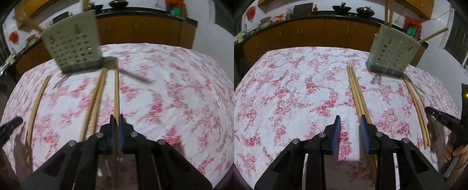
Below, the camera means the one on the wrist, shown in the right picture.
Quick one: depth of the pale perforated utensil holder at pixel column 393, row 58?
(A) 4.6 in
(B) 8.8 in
(B) 8.8 in
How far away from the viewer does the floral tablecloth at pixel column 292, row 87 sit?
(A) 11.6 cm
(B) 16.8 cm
(B) 16.8 cm
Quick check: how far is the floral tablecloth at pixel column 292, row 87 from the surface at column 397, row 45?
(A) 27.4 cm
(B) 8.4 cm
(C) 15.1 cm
(A) 27.4 cm
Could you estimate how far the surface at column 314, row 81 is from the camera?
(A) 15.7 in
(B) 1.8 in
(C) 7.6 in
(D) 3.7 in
(C) 7.6 in
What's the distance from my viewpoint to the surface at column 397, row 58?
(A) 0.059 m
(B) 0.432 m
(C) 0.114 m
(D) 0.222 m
(D) 0.222 m
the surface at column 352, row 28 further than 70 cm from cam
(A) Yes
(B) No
(A) Yes
